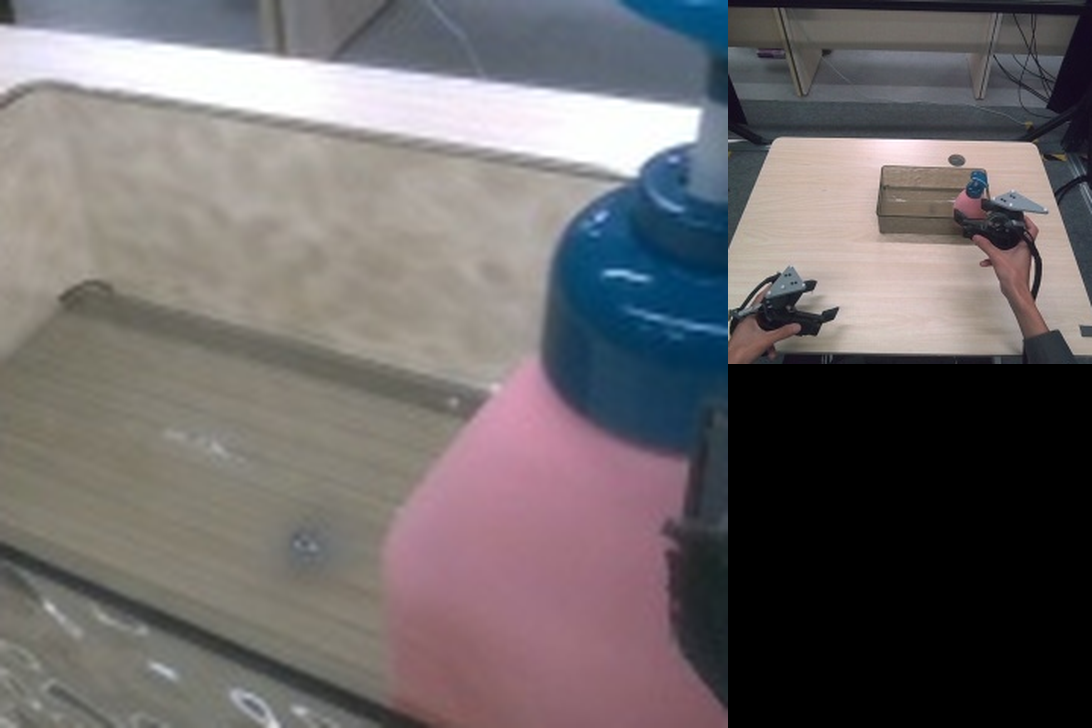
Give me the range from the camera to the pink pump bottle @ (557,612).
Estimated at 14.7 cm.

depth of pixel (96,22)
About 223.3 cm from the camera.

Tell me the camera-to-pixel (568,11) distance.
The depth is 209.3 cm.

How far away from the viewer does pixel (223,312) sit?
Close to 34.7 cm.

